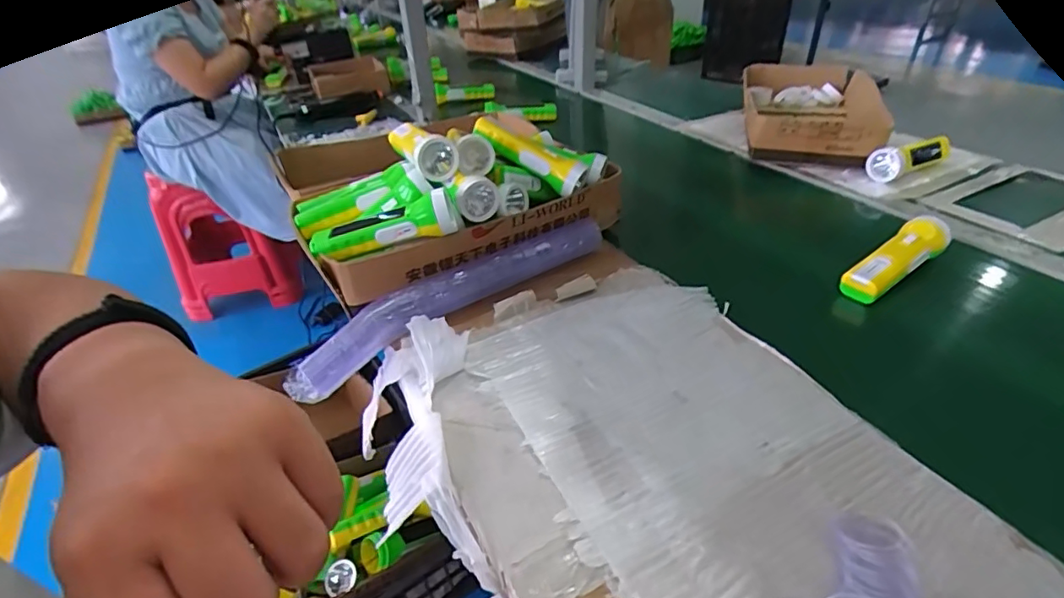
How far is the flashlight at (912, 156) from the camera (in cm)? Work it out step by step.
Edge pixels: (865, 172), (950, 143)
Physical span ≈ 14.7 cm
Span in pixels = √((950 − 865)² + (172 − 143)²) = 90 px
Focal length ≈ 540 px
Depth = focal length × physical span / span in pixels = 540 × 14.7 / 90 = 88.2 cm
